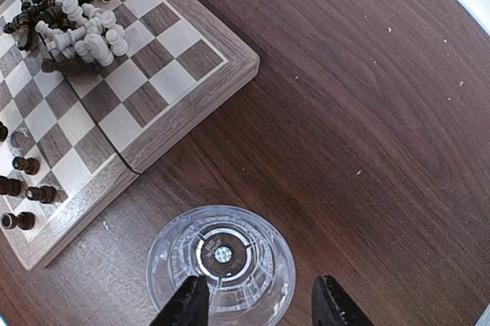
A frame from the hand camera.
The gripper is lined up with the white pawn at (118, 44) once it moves 12.1 centimetres to the left and 6.6 centimetres up.
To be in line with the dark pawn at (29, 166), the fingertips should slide 19.4 centimetres to the left.
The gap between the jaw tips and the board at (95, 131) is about 19.7 centimetres.
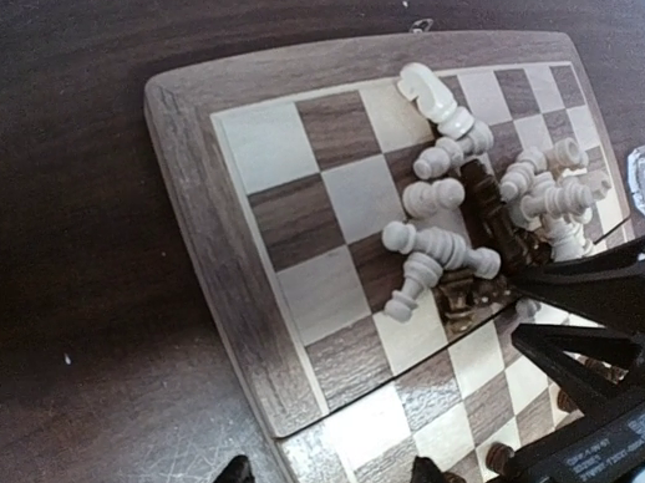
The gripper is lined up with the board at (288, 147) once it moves 1.8 centimetres to the left and 6.2 centimetres up.
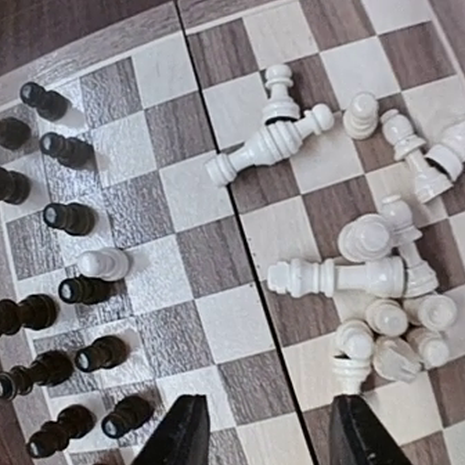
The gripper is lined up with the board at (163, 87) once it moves 4.9 centimetres to the left and 3.4 centimetres up.
